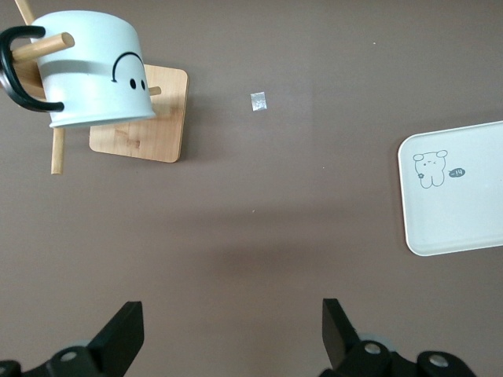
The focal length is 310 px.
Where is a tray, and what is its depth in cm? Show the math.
Position in the image: (451, 168)
Edge pixels: (449, 130), (460, 251)
Apparent size = √((460 - 449)² + (251 - 130)²) = 121 px
Real size ≈ 21.8 cm
Depth = focal length × real size / apparent size = 310 × 21.8 / 121 = 55.9 cm
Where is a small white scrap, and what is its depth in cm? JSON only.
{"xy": [259, 104], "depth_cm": 52.4}
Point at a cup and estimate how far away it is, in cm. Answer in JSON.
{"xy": [93, 80], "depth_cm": 24.2}
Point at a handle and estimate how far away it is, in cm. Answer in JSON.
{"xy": [14, 88], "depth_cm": 20.9}
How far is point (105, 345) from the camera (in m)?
0.114
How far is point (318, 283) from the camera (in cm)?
56.1
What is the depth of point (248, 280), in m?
0.565
